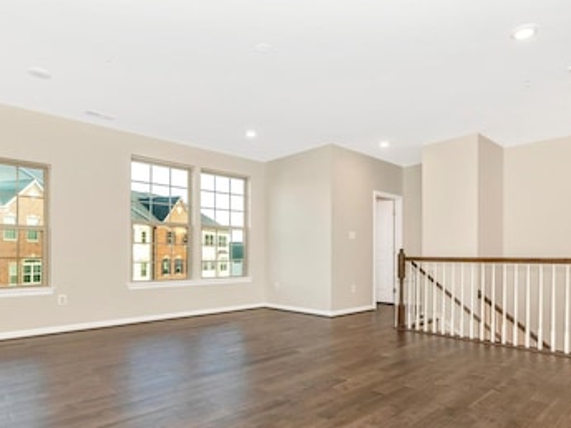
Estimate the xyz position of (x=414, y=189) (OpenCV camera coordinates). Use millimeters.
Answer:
(2566, -436, 7895)

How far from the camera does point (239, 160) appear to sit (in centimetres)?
732

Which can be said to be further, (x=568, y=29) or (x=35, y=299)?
(x=35, y=299)

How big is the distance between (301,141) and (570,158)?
403cm

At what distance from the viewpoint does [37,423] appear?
2.37m

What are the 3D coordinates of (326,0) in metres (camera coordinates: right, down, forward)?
(0.30, -1.47, 2.95)

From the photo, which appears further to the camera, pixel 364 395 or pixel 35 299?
pixel 35 299

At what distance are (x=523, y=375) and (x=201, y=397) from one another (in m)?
2.61

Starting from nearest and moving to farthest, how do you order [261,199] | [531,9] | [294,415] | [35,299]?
[294,415], [531,9], [35,299], [261,199]

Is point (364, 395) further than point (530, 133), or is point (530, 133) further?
point (530, 133)

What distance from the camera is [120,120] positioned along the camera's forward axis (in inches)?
219

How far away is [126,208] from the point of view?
5.92 meters

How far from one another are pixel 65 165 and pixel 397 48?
432cm

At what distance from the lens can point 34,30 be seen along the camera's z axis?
136 inches

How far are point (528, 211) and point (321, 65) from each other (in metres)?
4.49

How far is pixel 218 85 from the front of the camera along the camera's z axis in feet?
14.3

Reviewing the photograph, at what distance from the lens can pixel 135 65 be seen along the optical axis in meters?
4.00

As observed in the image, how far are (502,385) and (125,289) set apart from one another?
4897 mm

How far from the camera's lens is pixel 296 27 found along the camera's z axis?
10.7ft

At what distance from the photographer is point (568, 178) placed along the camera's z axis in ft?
19.3

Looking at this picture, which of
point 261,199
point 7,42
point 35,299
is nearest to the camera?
point 7,42

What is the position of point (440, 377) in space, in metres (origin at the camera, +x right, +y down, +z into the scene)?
(1.28, 1.35, 3.12)

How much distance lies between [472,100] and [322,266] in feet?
10.6
